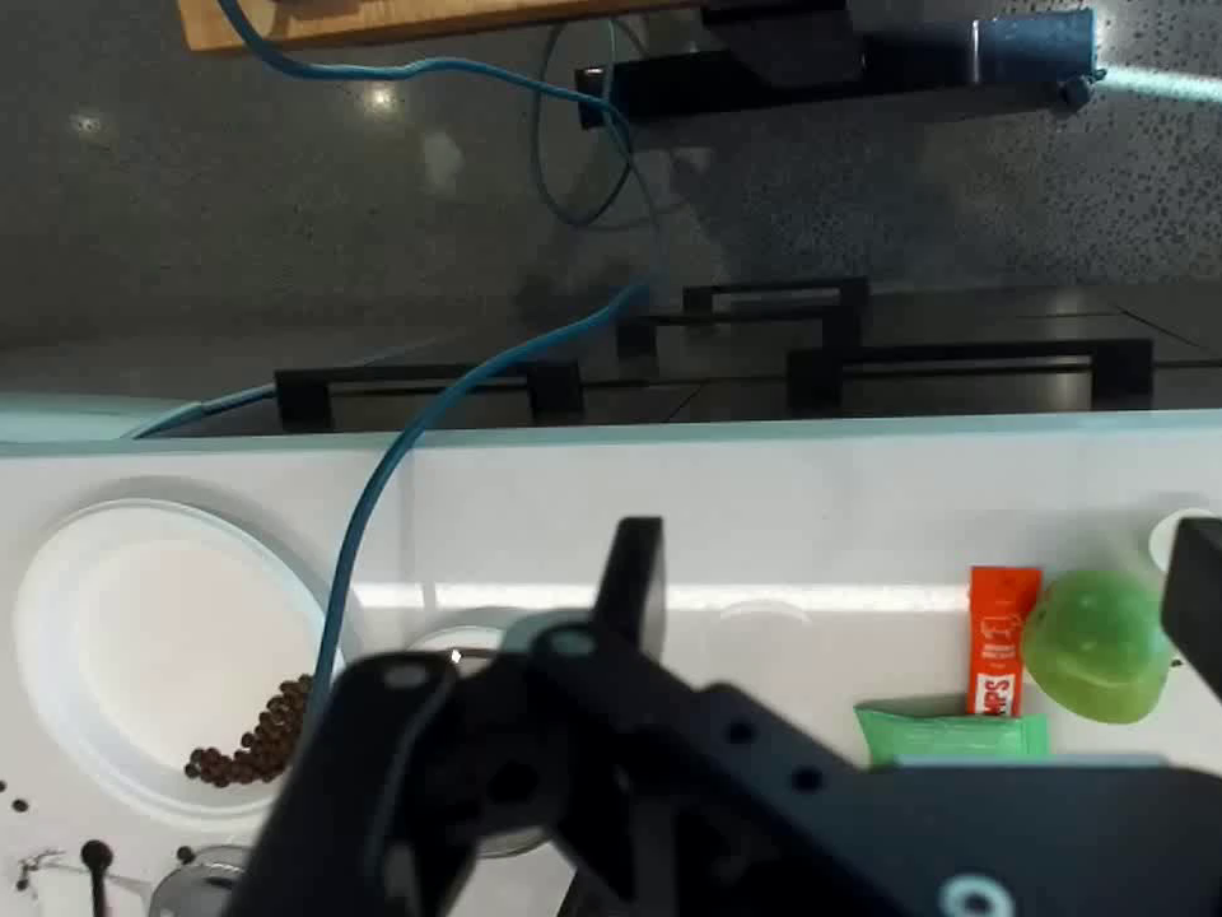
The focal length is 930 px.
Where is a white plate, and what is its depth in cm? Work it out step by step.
Pixel: (167, 622)
Edge pixels: (15, 616), (273, 692)
Span in pixels = √((273 - 15)² + (692 - 616)²) = 269 px
Real span ≈ 16.0 cm
Distance from the camera = focal length · real span / span in pixels = 930 · 16.0 / 269 = 55.3 cm
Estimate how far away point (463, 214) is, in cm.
132.6
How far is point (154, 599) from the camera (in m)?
0.574
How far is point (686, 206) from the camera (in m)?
1.268
